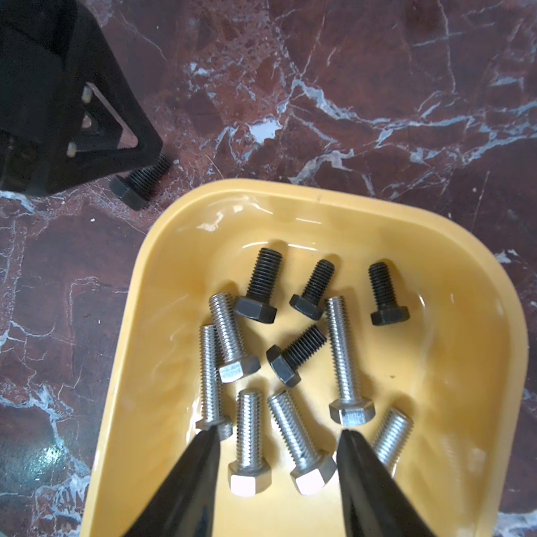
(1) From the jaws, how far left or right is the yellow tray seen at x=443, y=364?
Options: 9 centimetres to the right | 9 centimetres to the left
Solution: 9 centimetres to the right
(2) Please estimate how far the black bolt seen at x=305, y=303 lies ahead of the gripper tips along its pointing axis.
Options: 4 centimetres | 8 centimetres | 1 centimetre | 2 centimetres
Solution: 8 centimetres
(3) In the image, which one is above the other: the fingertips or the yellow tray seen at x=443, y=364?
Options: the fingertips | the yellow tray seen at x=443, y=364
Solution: the yellow tray seen at x=443, y=364
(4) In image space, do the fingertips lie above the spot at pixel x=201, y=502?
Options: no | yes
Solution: yes
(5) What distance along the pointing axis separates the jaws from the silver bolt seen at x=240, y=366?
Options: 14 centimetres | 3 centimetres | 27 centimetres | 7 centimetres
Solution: 7 centimetres
